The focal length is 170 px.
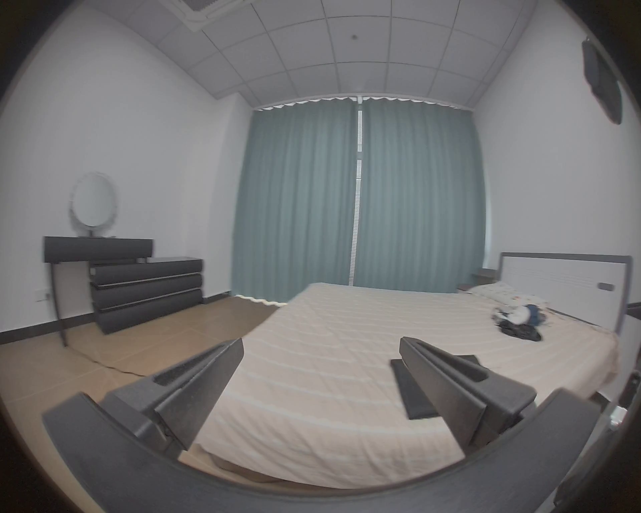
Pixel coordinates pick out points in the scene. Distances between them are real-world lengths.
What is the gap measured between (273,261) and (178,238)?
123.8cm

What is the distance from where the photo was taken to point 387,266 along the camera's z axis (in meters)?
1.883

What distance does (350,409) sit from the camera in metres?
0.296

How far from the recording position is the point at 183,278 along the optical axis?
1556 mm

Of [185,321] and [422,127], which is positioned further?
[422,127]

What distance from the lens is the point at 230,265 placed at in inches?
88.96

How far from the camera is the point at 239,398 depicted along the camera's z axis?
0.963 ft

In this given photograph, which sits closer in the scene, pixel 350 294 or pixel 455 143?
pixel 350 294

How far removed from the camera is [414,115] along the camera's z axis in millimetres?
1701

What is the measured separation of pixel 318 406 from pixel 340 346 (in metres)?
0.272

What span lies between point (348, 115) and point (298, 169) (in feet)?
3.336

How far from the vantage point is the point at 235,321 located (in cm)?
154.5

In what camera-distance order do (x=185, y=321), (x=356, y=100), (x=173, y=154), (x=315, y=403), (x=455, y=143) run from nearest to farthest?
1. (x=315, y=403)
2. (x=185, y=321)
3. (x=173, y=154)
4. (x=455, y=143)
5. (x=356, y=100)

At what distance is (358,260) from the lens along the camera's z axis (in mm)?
1945

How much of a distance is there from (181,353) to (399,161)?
2.750m

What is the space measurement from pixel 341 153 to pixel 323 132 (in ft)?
1.359

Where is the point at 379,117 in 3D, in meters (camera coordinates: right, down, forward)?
(0.766, -1.799, 1.797)

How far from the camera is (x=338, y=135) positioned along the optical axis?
191.9 cm

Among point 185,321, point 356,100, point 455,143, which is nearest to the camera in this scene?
point 185,321

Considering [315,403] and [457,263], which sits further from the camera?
[457,263]

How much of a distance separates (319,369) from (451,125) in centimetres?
294.6

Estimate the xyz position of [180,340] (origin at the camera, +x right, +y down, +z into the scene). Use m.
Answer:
(-1.055, 0.634, 1.006)

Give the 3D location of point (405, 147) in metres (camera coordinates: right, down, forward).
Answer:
(1.036, -1.335, 1.766)
